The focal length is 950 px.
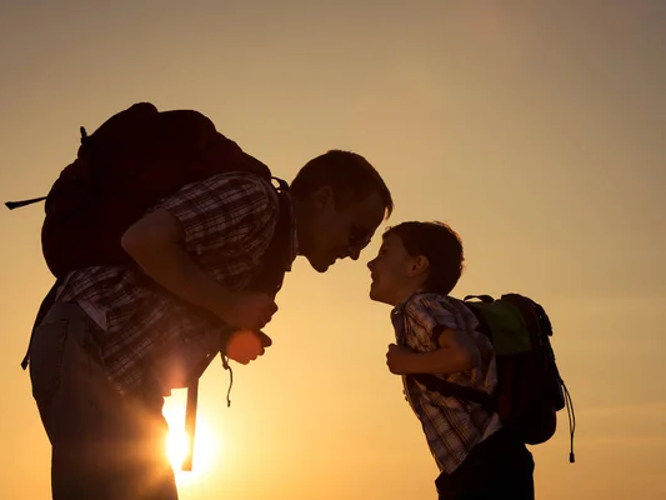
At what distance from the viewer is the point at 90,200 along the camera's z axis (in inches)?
159

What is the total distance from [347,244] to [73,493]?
1.93 metres

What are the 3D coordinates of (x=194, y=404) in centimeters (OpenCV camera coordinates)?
(-63, 70, 431)

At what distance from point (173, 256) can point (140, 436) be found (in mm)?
801

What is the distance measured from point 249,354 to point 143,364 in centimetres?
46

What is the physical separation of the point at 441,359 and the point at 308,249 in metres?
1.61

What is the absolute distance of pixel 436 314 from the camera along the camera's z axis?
646 centimetres

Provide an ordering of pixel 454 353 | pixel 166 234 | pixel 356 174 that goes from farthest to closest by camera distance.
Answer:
pixel 454 353 → pixel 356 174 → pixel 166 234

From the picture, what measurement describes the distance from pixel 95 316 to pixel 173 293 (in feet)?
1.07

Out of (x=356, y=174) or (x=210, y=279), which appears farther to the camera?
(x=356, y=174)

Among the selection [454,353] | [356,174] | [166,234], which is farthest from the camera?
[454,353]

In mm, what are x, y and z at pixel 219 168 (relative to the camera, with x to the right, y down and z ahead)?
(-483, -348, 4059)

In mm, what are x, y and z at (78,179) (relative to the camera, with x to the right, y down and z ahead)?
(-1094, -303, 4103)

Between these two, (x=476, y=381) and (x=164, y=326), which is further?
(x=476, y=381)

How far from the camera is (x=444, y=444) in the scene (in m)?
6.22

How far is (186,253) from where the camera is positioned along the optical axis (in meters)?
3.89

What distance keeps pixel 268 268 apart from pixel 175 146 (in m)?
0.69

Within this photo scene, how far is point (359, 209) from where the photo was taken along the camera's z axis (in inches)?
198

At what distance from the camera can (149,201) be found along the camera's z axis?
3.98 m

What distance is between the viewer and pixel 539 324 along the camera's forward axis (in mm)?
6410

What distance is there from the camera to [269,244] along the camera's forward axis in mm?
4253

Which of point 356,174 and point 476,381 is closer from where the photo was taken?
point 356,174

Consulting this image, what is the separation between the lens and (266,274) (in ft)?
14.2
